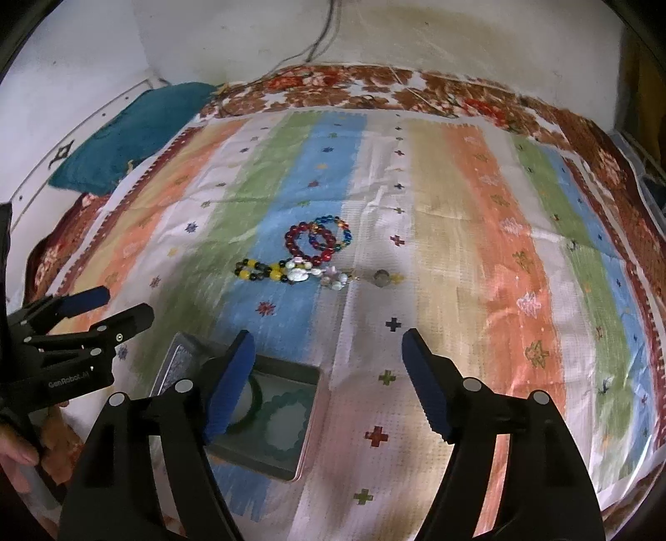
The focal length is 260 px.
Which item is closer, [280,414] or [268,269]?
[280,414]

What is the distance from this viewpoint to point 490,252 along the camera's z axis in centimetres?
30.2

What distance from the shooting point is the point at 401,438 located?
0.610ft

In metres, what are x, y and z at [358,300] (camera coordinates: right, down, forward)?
(0.029, 0.031, 0.281)

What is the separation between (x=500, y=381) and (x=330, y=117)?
0.657 m

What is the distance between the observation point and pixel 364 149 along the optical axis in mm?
466

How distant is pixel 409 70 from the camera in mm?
642

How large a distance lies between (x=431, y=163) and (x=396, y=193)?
0.129m

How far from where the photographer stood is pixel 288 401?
0.727 ft

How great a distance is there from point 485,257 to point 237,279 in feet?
1.078

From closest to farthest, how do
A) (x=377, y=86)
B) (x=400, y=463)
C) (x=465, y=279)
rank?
1. (x=400, y=463)
2. (x=465, y=279)
3. (x=377, y=86)

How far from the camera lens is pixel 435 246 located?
31.4 cm

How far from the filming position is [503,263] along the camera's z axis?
29.2cm

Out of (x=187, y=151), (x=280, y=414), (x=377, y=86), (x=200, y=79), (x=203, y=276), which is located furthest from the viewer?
(x=200, y=79)

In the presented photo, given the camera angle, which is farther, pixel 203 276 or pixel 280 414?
pixel 203 276

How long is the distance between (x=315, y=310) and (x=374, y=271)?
0.273 feet

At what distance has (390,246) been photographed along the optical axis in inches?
12.52

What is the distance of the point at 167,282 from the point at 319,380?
27.6 centimetres

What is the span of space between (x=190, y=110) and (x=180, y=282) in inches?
30.75

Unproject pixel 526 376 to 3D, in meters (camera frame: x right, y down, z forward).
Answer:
(0.217, 0.117, 0.207)

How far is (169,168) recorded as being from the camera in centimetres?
53.1

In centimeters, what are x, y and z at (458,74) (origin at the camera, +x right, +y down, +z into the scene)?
(44.9, -70.6, 62.3)

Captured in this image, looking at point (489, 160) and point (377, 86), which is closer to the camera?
point (489, 160)
